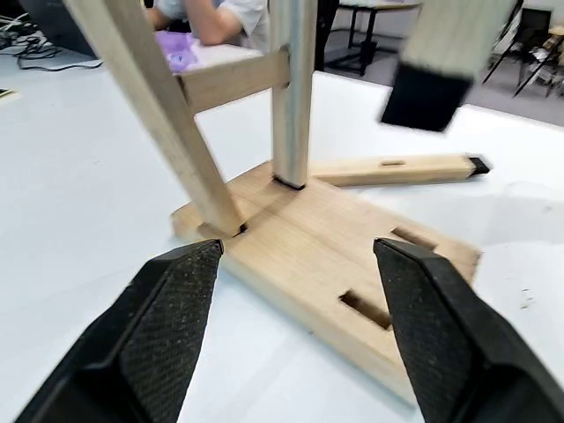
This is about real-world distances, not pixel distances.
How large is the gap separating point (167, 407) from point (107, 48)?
157mm

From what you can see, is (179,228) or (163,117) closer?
(163,117)

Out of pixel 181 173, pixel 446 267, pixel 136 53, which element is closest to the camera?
pixel 446 267

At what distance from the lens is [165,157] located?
17.9 centimetres

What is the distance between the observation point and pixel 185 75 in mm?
153

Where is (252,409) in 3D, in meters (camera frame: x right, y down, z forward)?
(-0.022, 0.109, 0.160)

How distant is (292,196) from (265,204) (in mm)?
30

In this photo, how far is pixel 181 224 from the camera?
0.238 meters

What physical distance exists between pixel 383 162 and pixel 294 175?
0.133 metres

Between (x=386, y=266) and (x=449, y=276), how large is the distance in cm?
2.5

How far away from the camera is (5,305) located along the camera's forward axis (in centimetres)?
20.2

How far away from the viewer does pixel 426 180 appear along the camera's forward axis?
1.102 ft

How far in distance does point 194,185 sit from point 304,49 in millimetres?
136

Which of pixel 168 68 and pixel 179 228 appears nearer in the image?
pixel 168 68

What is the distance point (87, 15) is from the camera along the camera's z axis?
0.388 feet

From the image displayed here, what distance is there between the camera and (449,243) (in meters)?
0.218

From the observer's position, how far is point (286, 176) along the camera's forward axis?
0.274 meters

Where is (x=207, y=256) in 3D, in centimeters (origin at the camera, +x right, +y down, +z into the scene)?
(-2.7, 1.0, 9.0)

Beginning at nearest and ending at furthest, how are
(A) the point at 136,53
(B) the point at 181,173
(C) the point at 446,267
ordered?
(C) the point at 446,267 → (A) the point at 136,53 → (B) the point at 181,173

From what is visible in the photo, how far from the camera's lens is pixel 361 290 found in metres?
0.192

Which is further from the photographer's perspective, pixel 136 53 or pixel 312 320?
pixel 312 320

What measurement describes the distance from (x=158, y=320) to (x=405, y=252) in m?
0.067

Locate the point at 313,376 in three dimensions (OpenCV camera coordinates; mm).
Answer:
(16, 97, 173)
